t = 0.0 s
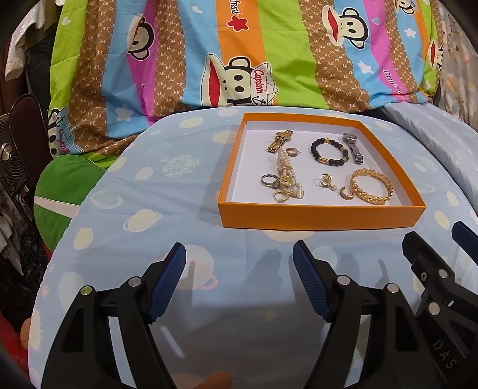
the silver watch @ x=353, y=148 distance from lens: 23.4 cm
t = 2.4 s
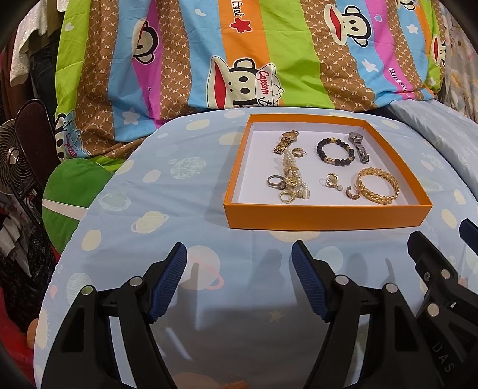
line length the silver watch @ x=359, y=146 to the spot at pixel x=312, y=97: 29.2 cm
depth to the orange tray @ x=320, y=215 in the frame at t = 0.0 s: 14.0 cm
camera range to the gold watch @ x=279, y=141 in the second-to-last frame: 25.6 cm
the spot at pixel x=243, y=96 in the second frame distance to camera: 44.3 cm
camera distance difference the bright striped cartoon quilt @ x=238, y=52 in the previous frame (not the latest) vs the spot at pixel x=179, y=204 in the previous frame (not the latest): 22.5 cm
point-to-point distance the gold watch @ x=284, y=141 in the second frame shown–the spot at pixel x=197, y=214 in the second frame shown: 16.3 cm
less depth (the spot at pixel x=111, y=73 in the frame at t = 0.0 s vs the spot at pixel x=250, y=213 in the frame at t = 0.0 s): the spot at pixel x=250, y=213 in the frame at t = 0.0 s
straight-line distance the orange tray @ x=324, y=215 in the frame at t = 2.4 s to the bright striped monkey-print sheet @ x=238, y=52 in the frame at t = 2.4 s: 50.7 cm
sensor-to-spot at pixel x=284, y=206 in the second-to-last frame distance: 14.0 cm
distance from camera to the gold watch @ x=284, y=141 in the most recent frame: 25.6 cm
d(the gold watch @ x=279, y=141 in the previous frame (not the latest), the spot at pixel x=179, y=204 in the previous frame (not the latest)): 16.4 cm
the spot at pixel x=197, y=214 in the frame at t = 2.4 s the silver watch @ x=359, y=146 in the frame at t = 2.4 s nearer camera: the spot at pixel x=197, y=214 in the frame at t = 2.4 s
